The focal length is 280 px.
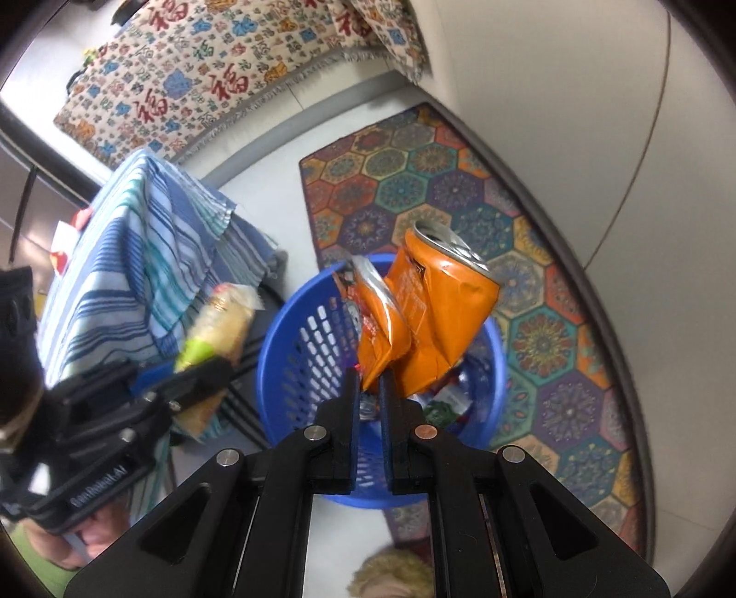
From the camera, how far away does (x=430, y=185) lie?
62.9cm

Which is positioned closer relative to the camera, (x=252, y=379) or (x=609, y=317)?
(x=609, y=317)

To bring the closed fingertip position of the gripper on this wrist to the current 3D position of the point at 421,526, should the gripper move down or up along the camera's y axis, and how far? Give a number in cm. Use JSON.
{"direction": "down", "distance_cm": 38.1}

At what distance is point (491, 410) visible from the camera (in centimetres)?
20.9

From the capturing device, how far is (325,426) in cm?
8.1

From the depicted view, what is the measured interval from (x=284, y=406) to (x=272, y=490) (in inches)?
11.38

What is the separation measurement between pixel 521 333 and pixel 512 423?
15.9 cm

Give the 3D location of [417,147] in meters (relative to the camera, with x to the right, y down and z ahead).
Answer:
(0.146, -0.434, 0.691)

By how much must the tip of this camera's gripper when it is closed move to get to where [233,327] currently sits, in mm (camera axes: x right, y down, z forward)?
(-71, -24, 11)

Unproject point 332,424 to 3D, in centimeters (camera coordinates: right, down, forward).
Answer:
(-1.0, 3.7, 8.2)

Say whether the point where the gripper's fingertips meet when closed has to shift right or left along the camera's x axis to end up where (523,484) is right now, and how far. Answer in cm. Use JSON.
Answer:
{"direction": "right", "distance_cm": 3.7}

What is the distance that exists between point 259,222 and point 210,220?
41.4cm

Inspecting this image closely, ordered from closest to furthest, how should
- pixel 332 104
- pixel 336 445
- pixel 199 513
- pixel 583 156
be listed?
pixel 199 513
pixel 336 445
pixel 583 156
pixel 332 104

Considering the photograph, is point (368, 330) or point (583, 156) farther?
point (583, 156)

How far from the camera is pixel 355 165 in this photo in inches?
29.30

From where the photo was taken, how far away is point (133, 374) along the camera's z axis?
0.398 feet

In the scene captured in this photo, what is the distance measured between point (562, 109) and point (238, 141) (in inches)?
39.47

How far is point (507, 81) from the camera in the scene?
0.920ft

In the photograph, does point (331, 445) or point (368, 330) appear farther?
point (368, 330)

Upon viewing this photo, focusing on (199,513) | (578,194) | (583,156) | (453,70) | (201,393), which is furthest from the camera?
(453,70)

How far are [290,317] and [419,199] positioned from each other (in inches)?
17.76

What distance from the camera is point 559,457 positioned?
0.352 meters

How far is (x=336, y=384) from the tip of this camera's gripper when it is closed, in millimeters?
326

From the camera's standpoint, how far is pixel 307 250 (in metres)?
0.689

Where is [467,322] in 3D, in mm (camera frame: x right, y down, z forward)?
(40, 7, 107)

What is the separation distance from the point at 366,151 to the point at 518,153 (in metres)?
0.488

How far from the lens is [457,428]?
369 mm
